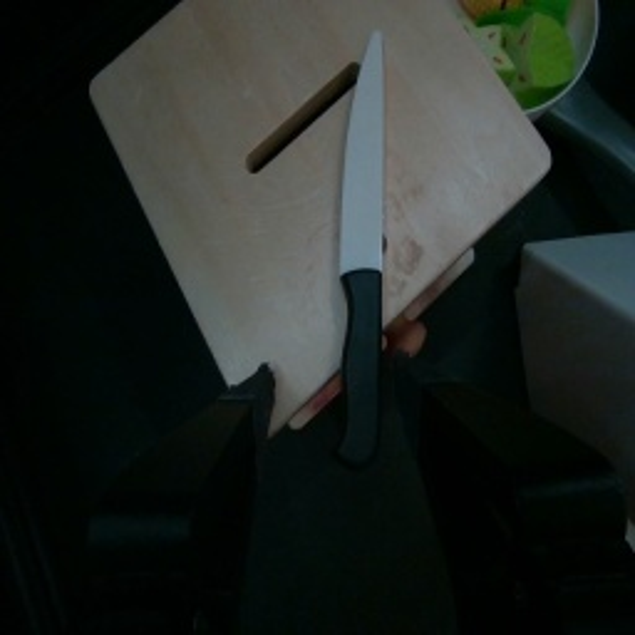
Checking the paring knife at pixel (360,236) against the surface at (291,566), the farther from the camera turns out to be the surface at (291,566).
The Euclidean distance from the surface at (291,566) to the surface at (105,224) measures 232 mm.
The segment joining the surface at (45,539) and the paring knife at pixel (360,236) has a length of 248 mm.
As far as I can tell, the surface at (145,110) is 177 mm from the camera.
The depth offset of the surface at (105,224) relative to the surface at (311,60) is 121 mm.
The estimated depth of the surface at (60,388) from the camera is 280 mm.
